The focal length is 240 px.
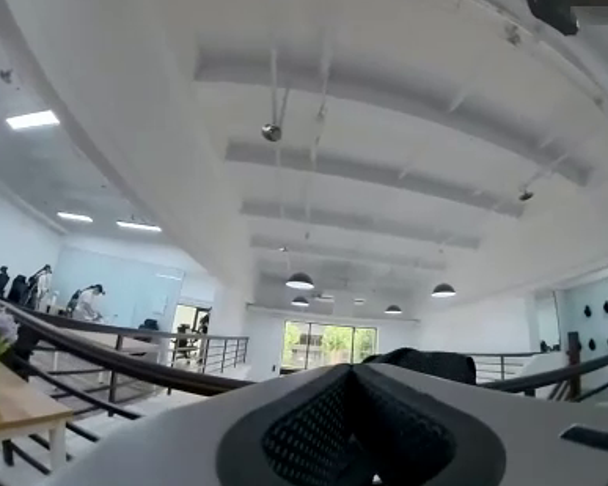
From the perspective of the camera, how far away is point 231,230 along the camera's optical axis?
488.0cm

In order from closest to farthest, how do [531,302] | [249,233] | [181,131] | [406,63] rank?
[406,63] < [181,131] < [531,302] < [249,233]

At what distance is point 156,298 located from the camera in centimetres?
529.1

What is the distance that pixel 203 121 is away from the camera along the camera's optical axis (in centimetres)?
285.1

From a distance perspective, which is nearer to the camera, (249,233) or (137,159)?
(137,159)

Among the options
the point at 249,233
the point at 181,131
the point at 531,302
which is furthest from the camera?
the point at 249,233

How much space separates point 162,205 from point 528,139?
4580mm

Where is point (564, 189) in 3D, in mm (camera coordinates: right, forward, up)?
(4286, 2488, 959)

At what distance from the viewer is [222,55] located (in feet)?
6.96

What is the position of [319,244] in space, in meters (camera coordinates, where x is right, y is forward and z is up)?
(0.388, 5.927, -0.038)

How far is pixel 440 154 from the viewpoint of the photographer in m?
2.92

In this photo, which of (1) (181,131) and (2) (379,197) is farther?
(2) (379,197)

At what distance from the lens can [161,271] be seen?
5467mm

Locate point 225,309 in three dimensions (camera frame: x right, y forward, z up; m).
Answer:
(-1.938, 5.663, -1.589)

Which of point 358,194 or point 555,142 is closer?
point 555,142

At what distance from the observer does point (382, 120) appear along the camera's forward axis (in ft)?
8.66

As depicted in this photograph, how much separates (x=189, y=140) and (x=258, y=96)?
3.324 feet

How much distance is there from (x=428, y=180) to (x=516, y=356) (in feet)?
12.41

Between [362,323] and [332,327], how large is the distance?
921 millimetres

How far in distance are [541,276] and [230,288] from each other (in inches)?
268.17

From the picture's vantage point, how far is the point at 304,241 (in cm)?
588.4

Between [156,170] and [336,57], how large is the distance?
2132 millimetres

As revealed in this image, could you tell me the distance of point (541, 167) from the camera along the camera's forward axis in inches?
91.82
